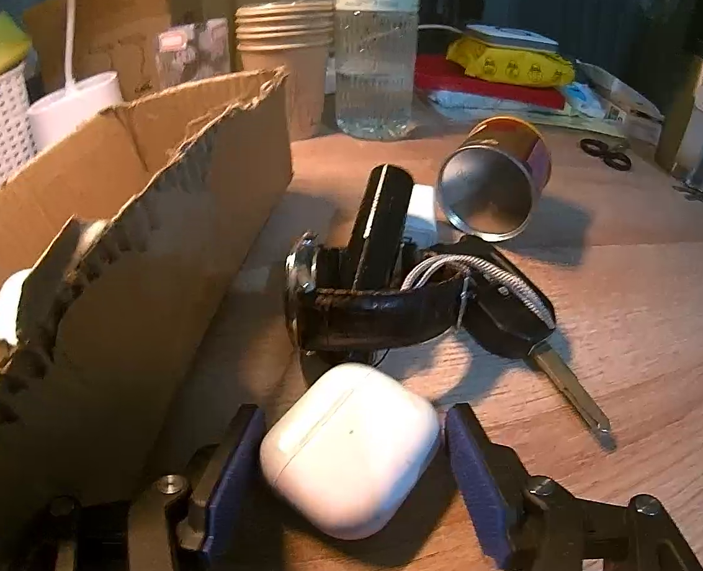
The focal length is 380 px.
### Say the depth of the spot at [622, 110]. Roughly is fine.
0.36 metres

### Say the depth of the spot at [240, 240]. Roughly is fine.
0.16 metres

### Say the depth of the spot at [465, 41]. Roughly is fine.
0.35 metres

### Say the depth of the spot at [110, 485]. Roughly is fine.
0.08 metres

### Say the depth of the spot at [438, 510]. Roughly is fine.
0.10 metres

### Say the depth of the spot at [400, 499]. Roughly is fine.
0.09 metres

